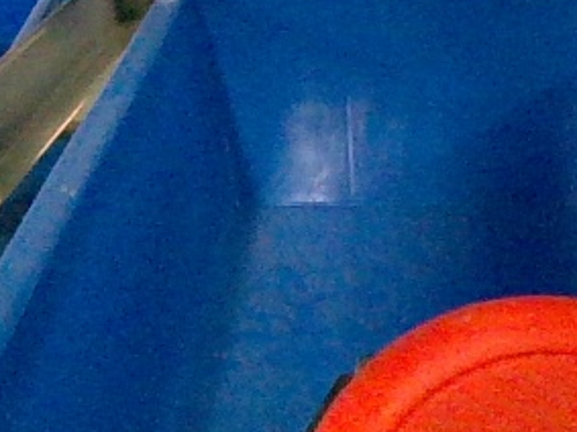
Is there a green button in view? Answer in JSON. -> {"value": false}
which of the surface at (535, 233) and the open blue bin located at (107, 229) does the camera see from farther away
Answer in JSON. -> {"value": "surface at (535, 233)"}
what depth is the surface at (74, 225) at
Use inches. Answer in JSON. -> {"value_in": 13}
